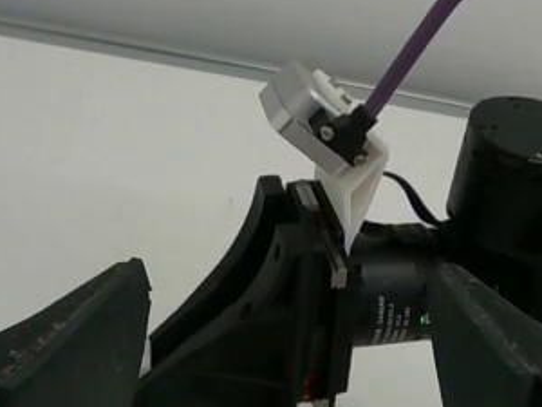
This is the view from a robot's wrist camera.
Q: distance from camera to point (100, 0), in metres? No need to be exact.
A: 0.75 m
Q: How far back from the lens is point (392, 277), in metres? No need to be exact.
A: 0.30 m
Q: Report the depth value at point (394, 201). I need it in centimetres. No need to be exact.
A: 63 cm
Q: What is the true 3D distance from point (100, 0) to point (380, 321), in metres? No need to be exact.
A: 0.56 m
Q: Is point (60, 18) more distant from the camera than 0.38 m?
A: Yes
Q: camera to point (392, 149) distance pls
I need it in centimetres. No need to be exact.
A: 68 cm
